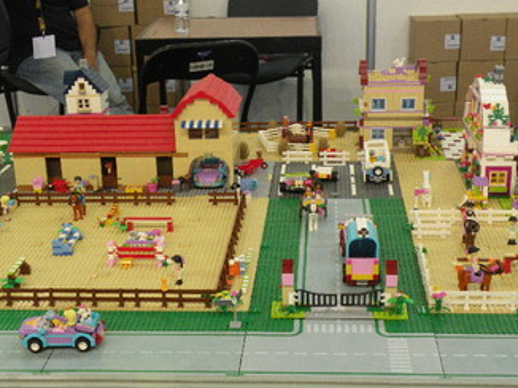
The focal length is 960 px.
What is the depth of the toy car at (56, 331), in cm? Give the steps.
Opposite edges: (17, 332), (104, 330)
Actual span ≈ 11.7 cm
Span in the image = sqrt((104 - 17)^2 + (332 - 330)^2) = 87 px
Distance from the camera = focal length * actual span / span in the image = 960 * 11.7 / 87 = 129.1 cm
